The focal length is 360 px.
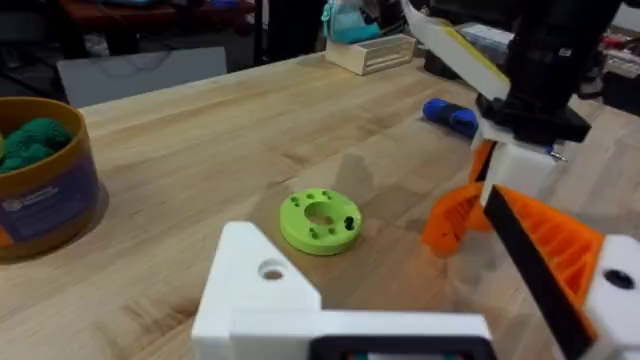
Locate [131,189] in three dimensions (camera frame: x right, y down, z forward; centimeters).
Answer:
(-21.2, 0.7, 41.6)

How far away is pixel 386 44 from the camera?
80.3cm

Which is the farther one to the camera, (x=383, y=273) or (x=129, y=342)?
(x=383, y=273)

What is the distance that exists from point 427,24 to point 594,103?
0.74 metres

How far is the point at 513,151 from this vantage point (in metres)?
0.28

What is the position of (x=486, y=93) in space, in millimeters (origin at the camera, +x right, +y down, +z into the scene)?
(133, -71, 287)

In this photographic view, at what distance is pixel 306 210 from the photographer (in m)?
0.40

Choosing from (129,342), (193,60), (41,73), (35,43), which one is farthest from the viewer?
(41,73)

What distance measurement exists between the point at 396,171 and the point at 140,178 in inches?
12.95

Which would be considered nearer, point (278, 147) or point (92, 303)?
point (92, 303)

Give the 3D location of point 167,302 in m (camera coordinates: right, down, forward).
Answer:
(-0.128, 0.101, 0.311)

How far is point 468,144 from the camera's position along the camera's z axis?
0.59 meters

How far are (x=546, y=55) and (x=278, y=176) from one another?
309 millimetres

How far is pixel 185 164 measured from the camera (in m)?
0.46

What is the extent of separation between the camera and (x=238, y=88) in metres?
0.66

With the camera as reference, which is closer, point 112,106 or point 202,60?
point 112,106

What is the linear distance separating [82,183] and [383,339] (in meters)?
0.33

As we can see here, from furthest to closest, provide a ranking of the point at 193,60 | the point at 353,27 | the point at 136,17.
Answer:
1. the point at 193,60
2. the point at 136,17
3. the point at 353,27

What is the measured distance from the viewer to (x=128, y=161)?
0.46 metres

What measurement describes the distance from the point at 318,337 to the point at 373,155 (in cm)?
44.4

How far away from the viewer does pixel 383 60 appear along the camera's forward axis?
0.81m

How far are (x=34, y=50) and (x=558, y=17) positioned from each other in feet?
10.46

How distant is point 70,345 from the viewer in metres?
0.27
